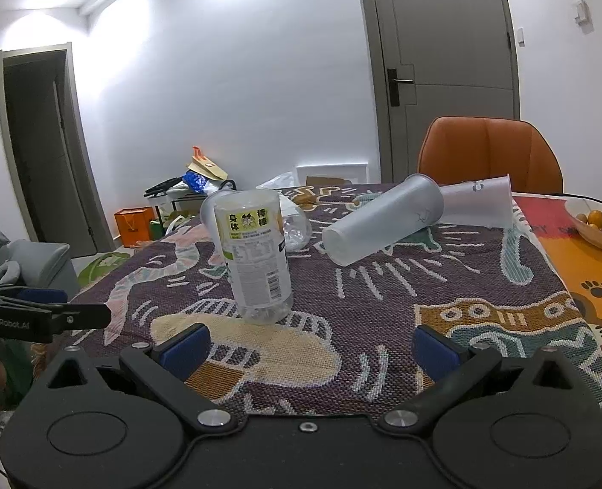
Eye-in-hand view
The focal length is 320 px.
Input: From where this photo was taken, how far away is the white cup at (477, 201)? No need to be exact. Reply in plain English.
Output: The camera is separated from the white cup at (477, 201) by 16 inches.
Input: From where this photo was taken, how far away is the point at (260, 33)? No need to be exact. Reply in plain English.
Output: The camera is separated from the point at (260, 33) by 65 inches.
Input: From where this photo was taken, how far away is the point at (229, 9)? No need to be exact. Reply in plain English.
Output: The camera is separated from the point at (229, 9) by 63 inches.
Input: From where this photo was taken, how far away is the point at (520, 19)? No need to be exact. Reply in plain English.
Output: The camera is separated from the point at (520, 19) by 41 inches.
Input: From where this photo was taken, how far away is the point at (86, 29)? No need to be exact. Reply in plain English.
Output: The camera is separated from the point at (86, 29) by 73 inches.
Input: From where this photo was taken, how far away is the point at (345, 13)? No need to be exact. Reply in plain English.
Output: The camera is separated from the point at (345, 13) by 58 inches.
